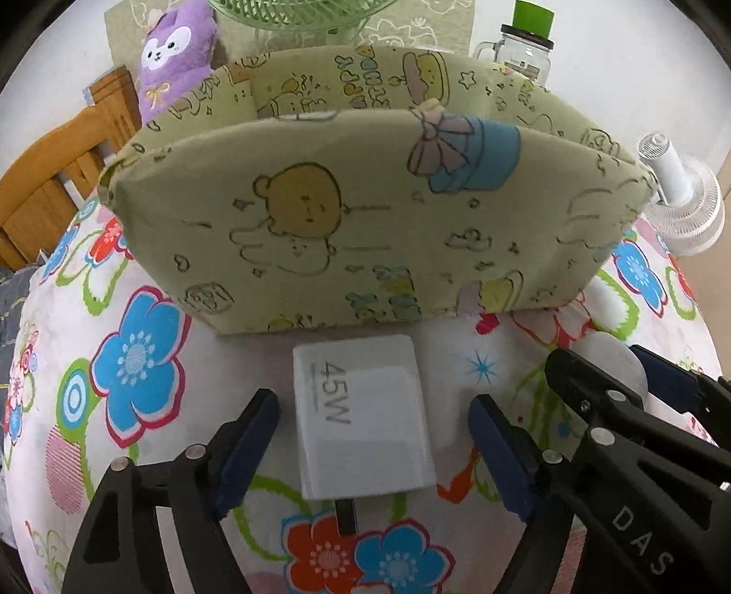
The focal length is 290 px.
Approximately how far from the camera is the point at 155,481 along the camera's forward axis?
0.052 meters

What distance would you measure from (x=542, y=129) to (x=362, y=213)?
0.139 meters

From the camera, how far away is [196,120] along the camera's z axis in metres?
0.097

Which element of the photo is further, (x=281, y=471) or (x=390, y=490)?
(x=281, y=471)

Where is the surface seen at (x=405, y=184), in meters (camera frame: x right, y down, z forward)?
(0.009, -0.027, 0.064)

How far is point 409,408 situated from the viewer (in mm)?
93

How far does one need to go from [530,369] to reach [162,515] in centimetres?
19.5

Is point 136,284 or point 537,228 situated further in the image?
point 136,284

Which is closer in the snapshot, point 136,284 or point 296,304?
point 296,304

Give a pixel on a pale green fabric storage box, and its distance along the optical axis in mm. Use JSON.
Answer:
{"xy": [368, 221], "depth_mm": 74}

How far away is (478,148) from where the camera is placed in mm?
57

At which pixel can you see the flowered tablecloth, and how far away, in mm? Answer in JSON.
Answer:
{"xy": [136, 358], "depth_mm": 124}

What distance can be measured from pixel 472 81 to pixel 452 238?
6.41 inches

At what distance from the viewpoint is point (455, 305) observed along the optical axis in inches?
4.76

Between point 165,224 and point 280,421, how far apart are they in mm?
89

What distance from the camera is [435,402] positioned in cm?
11.7

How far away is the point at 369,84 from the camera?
0.157 meters

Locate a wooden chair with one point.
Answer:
[51,174]

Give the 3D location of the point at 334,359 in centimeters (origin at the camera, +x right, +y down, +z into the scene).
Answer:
(-1.1, 2.2, 10.1)

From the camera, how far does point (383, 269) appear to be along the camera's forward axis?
0.094 meters
